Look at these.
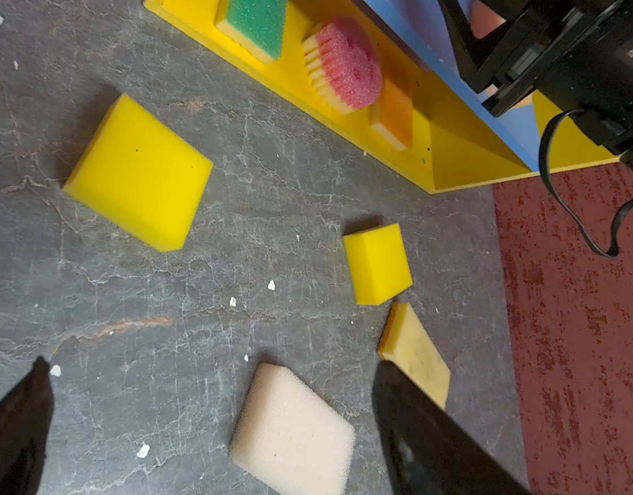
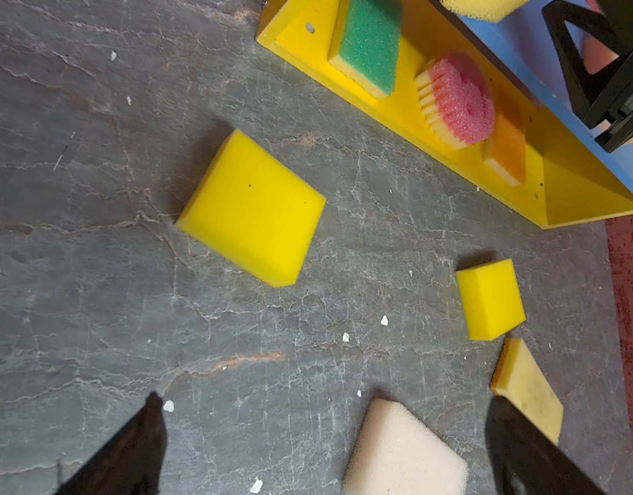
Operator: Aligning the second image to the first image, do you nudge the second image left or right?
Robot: Left.
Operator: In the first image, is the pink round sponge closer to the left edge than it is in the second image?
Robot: Yes.
